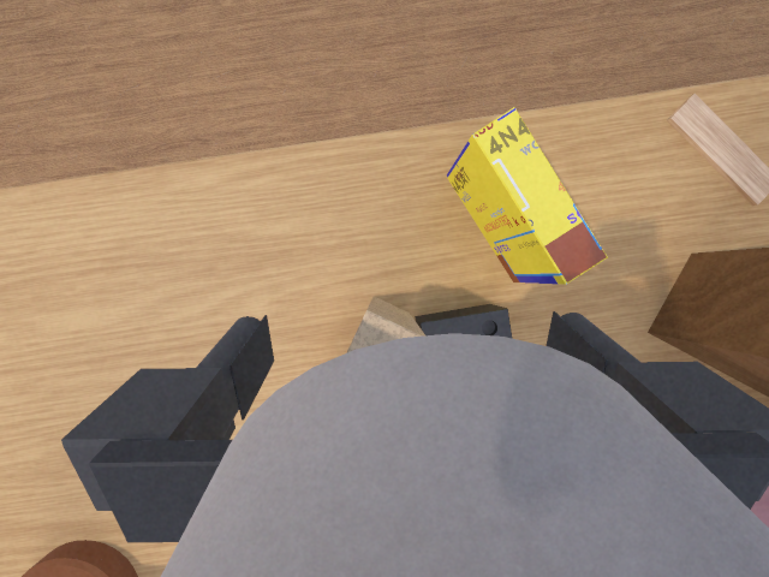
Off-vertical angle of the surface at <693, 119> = 90 degrees
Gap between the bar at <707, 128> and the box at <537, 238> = 14 centimetres
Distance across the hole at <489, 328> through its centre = 1 centimetre
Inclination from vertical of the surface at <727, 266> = 0 degrees
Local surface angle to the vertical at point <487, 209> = 0 degrees
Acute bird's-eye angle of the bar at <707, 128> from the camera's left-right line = 43 degrees
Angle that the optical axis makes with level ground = 88 degrees
